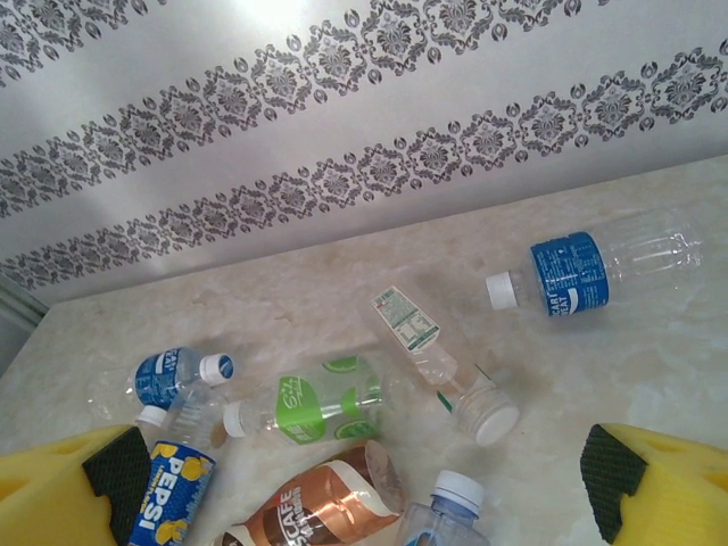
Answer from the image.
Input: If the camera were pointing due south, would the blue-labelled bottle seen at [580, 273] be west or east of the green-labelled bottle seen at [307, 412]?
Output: west
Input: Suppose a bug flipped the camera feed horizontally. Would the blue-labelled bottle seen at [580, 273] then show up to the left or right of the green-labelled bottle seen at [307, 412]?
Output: left
